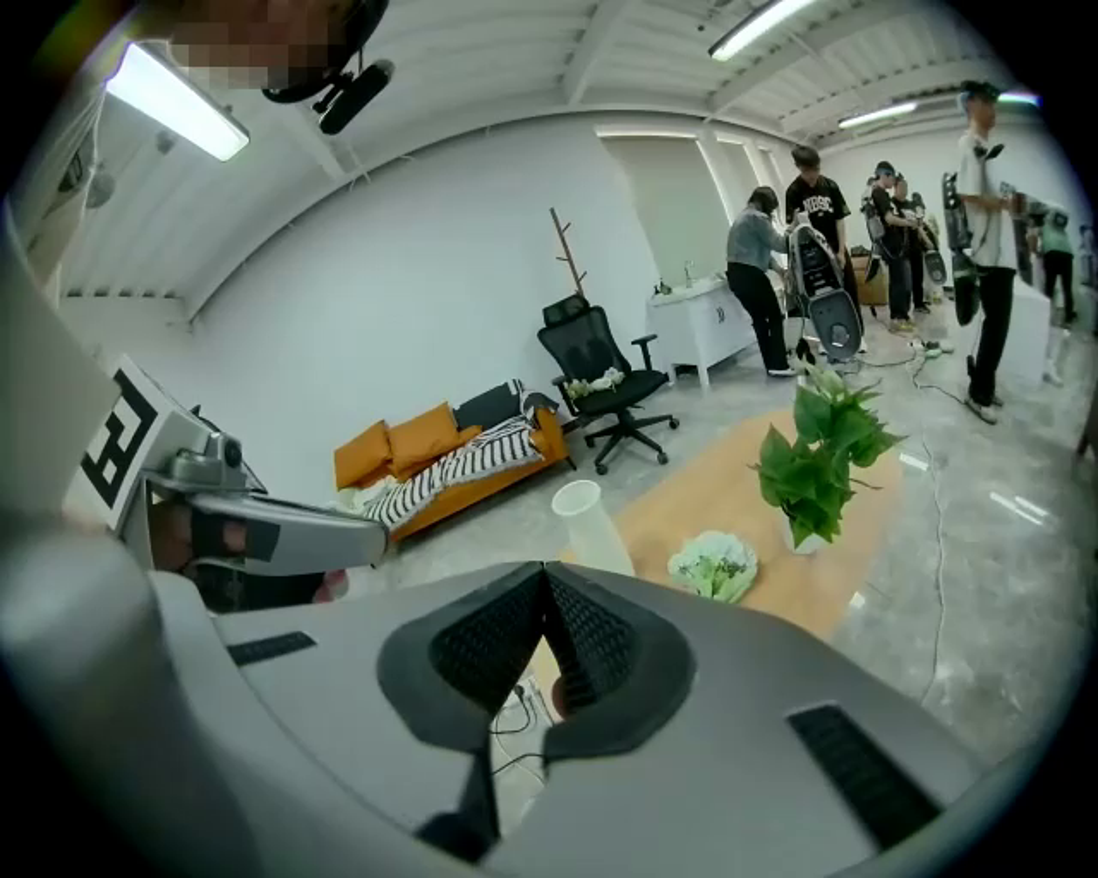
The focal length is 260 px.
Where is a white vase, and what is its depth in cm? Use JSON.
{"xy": [592, 535], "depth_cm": 39.2}
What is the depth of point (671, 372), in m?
2.302
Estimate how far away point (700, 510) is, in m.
0.528
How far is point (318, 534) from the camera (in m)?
0.101
